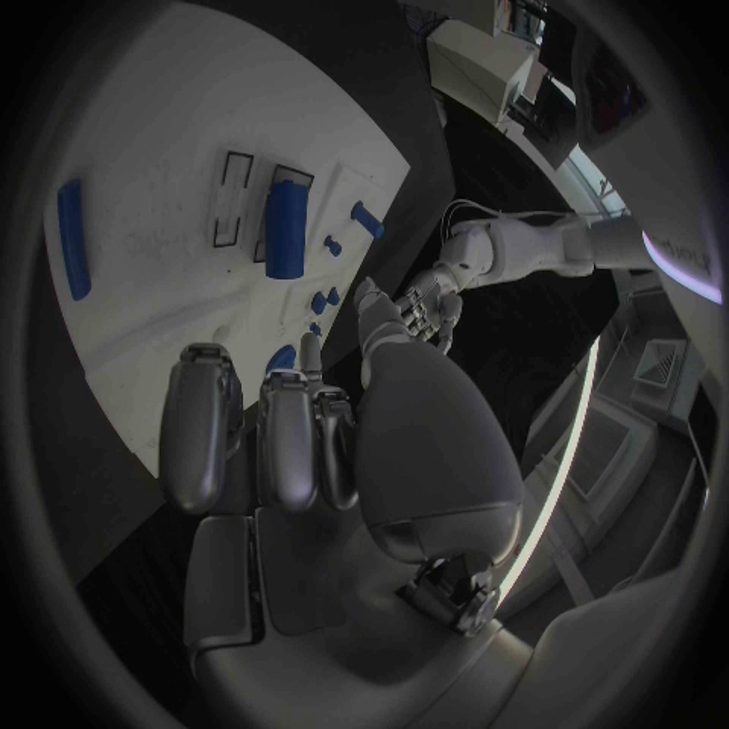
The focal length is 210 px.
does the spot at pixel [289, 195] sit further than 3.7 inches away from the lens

Yes.

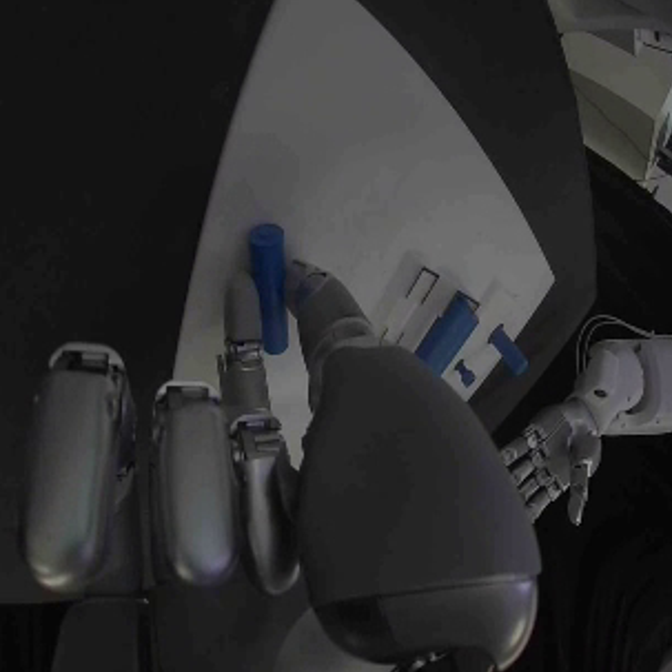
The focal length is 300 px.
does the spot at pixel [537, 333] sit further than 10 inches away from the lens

Yes.

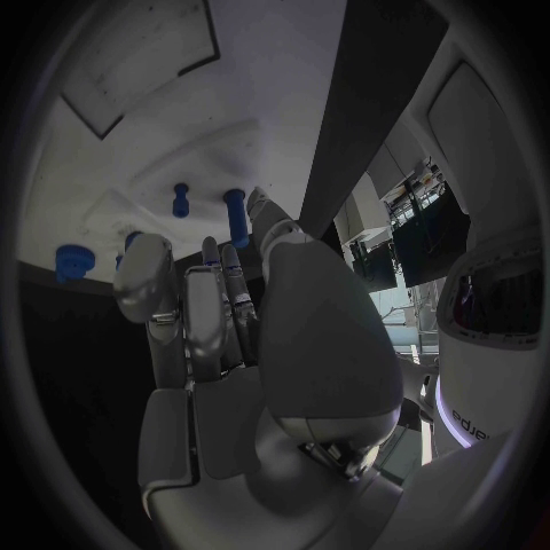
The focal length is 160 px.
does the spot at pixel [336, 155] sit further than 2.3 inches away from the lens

Yes.

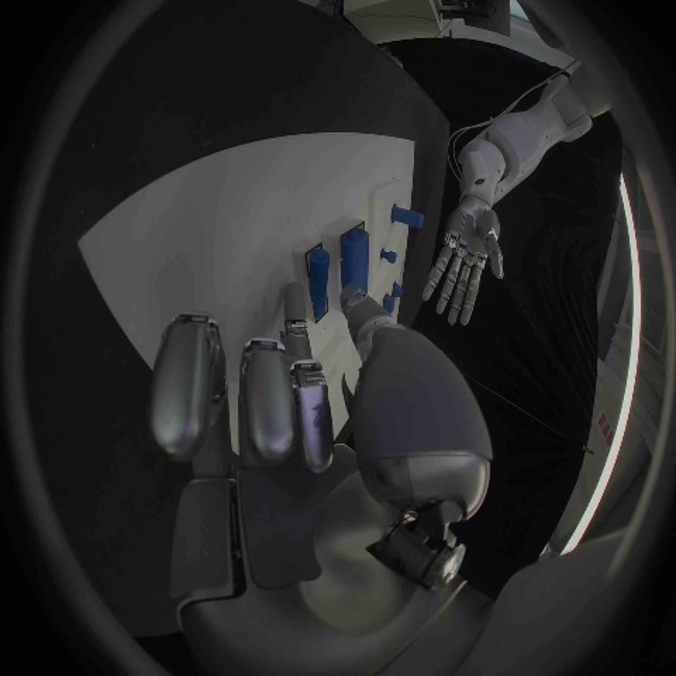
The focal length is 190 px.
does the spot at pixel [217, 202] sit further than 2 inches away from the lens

Yes.

